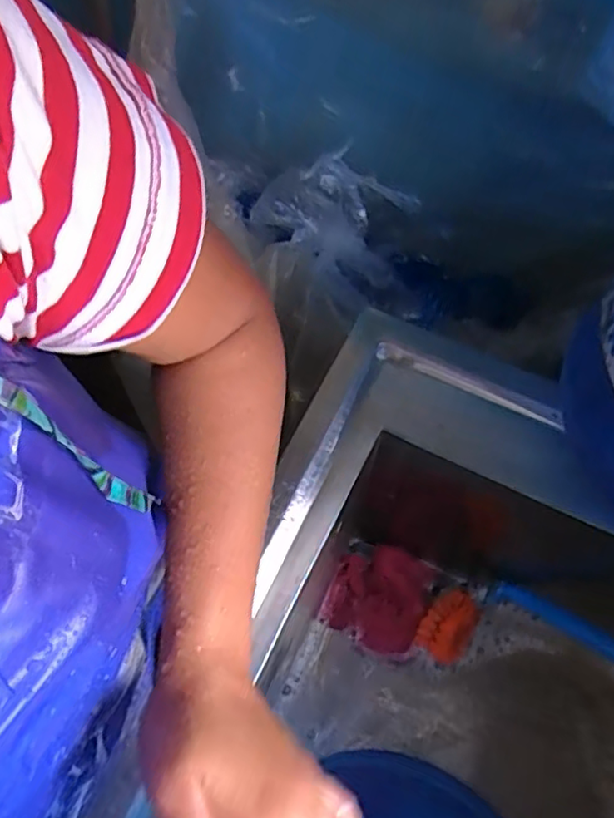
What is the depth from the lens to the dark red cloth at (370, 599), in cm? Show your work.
Edges: (402, 550), (364, 647)
Physical size across the view ≈ 12.7 cm
Size in the image = √((402 - 364)² + (647 - 550)²) = 104 px
Focal length ≈ 610 px
Distance = focal length × physical size / size in the image = 610 × 12.7 / 104 = 74.5 cm
